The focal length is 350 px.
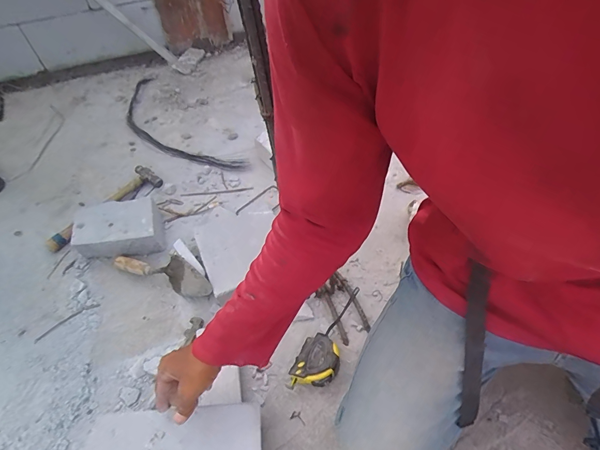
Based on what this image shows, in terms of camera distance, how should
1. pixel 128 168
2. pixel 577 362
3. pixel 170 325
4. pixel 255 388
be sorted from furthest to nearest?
pixel 128 168 > pixel 170 325 > pixel 255 388 > pixel 577 362

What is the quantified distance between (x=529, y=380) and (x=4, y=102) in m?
2.100

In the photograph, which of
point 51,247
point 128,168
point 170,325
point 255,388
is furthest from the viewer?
point 128,168

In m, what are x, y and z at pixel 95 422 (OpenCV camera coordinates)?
(-0.377, 0.366, 0.650)

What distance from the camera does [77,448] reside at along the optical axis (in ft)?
2.052

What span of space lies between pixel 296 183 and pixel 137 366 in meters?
0.566

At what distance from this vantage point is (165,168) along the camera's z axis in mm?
1089

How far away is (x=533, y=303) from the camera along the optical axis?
15.38 inches

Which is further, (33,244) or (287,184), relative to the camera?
(33,244)

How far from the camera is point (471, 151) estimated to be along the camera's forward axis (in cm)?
24.1

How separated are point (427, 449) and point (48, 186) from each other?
3.944 feet

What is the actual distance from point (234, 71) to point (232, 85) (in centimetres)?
11.4

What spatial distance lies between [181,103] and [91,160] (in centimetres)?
39.6

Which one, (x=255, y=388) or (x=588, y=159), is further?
(x=255, y=388)

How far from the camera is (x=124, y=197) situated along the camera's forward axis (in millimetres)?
1005

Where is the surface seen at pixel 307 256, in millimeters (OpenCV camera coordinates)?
(9, 38, 420)

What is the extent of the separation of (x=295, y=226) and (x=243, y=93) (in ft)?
3.692

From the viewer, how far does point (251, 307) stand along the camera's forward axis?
0.447 m

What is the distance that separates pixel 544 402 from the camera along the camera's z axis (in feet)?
2.047

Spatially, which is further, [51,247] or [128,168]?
[128,168]

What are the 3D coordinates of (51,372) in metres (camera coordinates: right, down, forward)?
(-0.502, 0.297, 0.710)

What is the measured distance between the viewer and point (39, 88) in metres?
1.543

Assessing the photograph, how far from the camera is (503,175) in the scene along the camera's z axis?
0.241 metres
